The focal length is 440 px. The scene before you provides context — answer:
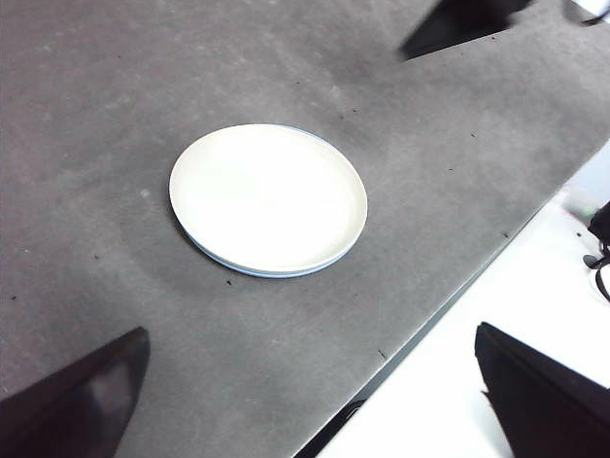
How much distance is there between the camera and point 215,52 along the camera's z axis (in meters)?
0.610

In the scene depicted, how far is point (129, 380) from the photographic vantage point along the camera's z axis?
0.364 feet

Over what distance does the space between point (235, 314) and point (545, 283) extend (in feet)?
1.087

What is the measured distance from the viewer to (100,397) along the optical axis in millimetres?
99

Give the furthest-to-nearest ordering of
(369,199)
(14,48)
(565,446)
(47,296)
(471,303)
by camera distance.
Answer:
(14,48), (369,199), (471,303), (47,296), (565,446)

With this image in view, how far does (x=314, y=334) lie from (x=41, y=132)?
368mm

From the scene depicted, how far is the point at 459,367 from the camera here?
40.8cm

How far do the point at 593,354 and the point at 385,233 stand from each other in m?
0.238

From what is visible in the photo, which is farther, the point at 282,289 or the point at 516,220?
the point at 516,220

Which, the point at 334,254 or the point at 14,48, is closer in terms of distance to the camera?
the point at 334,254

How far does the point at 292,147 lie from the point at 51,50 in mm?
333

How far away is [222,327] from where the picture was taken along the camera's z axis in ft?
1.307

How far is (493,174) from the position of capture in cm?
56.3

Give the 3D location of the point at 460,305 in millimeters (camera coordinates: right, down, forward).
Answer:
(159, 78, 446)

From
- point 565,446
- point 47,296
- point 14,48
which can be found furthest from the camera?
point 14,48

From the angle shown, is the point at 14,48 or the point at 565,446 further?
the point at 14,48

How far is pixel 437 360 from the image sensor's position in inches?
16.10

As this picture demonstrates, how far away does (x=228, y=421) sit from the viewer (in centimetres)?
35.7

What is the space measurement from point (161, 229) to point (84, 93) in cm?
21.7

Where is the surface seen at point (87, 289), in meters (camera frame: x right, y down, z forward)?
(-0.193, 0.054, 0.399)

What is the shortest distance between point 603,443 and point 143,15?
710mm

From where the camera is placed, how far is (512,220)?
0.524 m

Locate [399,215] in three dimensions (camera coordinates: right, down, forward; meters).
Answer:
(0.108, -0.016, 0.502)
